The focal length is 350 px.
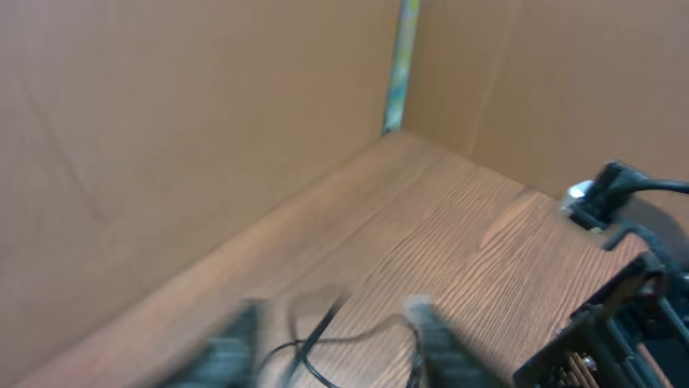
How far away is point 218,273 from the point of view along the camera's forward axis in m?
0.64

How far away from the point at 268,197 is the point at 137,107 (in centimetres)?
32.4

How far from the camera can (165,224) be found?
568 mm

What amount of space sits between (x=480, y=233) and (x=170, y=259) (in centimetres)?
59.8

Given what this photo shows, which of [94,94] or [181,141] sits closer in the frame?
[94,94]

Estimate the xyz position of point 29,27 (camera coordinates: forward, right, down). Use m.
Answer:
(0.344, -0.313, -0.165)

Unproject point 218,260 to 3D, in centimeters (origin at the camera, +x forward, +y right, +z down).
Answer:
(65.5, -24.0, 12.3)

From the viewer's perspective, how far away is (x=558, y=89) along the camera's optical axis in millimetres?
692

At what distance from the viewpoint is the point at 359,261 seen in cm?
66.2

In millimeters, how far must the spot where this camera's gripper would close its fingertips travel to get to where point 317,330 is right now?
500

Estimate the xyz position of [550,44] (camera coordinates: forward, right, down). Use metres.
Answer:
(0.661, 0.390, -0.286)

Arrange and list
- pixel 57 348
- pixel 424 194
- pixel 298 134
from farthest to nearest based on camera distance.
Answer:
pixel 424 194
pixel 298 134
pixel 57 348

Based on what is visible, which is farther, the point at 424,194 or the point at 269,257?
the point at 424,194

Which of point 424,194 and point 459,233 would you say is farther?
point 424,194

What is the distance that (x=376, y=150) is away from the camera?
0.94 m

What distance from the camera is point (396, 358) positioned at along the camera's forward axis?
528 mm

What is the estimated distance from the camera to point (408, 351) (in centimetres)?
53.6

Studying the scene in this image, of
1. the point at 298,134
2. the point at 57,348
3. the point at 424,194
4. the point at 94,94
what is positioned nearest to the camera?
the point at 94,94

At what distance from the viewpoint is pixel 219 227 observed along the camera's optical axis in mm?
663

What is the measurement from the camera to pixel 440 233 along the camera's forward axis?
722 millimetres

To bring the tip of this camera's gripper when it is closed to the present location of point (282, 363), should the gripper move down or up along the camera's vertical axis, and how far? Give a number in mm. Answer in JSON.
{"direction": "down", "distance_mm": 217}

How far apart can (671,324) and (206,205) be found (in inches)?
23.72

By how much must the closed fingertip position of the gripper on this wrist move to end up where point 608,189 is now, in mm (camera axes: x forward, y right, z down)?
(118, 163, -37)

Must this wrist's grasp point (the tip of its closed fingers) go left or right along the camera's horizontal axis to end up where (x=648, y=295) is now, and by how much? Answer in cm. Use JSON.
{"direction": "right", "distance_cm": 15.5}

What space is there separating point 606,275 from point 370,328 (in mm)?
465

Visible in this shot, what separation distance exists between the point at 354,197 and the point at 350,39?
33.2 cm

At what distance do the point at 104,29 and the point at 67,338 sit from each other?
1.486 ft
